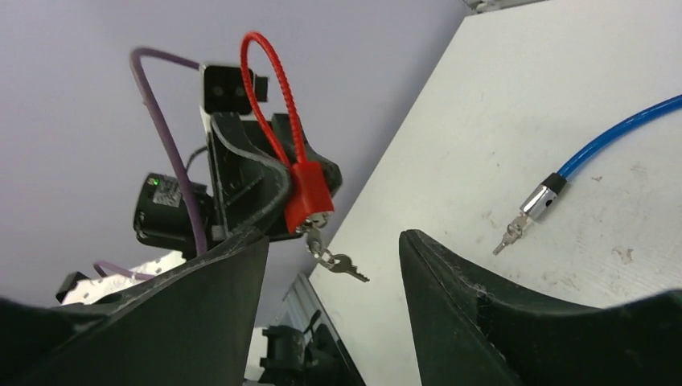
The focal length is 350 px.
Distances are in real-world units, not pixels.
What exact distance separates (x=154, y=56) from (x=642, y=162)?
0.730 meters

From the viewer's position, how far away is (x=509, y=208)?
48.0 cm

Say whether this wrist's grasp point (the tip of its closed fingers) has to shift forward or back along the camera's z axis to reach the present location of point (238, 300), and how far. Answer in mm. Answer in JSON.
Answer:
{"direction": "back", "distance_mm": 32}

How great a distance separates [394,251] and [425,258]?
529 millimetres

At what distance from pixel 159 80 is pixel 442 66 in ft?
1.896

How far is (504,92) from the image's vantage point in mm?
582

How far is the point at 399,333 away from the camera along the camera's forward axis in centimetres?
54.1

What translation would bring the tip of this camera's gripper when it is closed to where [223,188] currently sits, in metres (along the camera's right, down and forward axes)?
(-0.078, -0.021, 0.097)

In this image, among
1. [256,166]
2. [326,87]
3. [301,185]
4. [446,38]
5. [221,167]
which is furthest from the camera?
[446,38]

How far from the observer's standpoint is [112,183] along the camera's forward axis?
65.6 centimetres

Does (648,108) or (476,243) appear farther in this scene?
(476,243)

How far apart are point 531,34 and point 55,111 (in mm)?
823

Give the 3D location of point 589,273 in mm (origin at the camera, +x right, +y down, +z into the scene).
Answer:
(267, 87, 367)

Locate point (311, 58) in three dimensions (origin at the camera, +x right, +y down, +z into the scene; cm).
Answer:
(-5.5, -27.8, 72.1)

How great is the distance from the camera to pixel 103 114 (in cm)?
61.7

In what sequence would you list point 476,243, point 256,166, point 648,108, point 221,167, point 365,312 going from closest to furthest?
point 256,166 < point 221,167 < point 648,108 < point 476,243 < point 365,312

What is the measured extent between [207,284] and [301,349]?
52.8 centimetres

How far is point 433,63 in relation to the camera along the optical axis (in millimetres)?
825

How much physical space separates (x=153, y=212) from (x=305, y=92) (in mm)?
505

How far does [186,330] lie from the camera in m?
0.078

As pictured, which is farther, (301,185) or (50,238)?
(50,238)

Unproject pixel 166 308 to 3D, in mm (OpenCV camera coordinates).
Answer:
(-34, 23, 69)

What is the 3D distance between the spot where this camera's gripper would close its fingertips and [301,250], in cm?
72.3

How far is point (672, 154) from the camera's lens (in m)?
0.354

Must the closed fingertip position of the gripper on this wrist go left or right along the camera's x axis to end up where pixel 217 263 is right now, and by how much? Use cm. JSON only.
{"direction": "left", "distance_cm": 3.2}

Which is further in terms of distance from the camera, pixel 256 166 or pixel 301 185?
pixel 256 166

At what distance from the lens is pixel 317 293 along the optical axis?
780 millimetres
